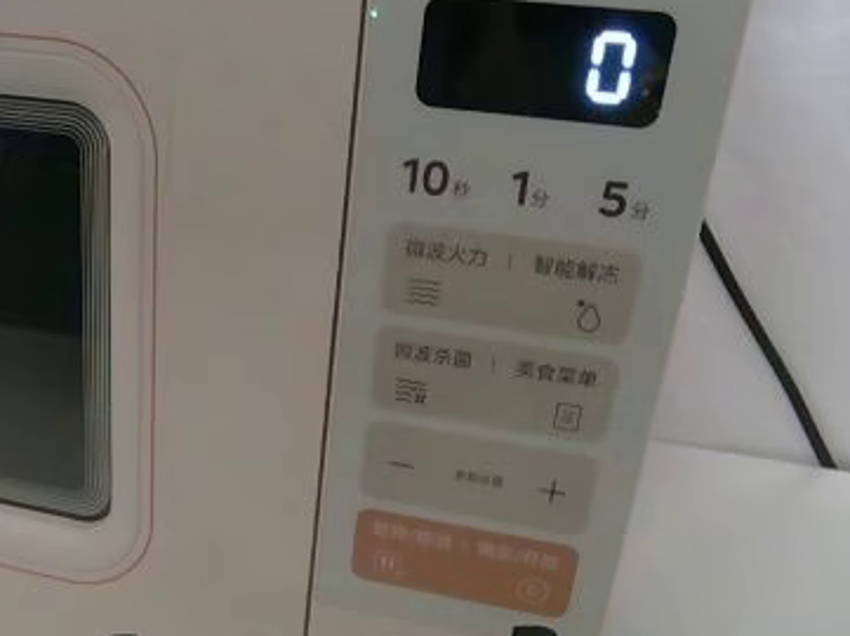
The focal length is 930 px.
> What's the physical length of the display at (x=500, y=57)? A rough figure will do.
About 5 cm
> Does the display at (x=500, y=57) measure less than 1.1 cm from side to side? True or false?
False
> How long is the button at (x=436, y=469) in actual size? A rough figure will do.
About 6 cm
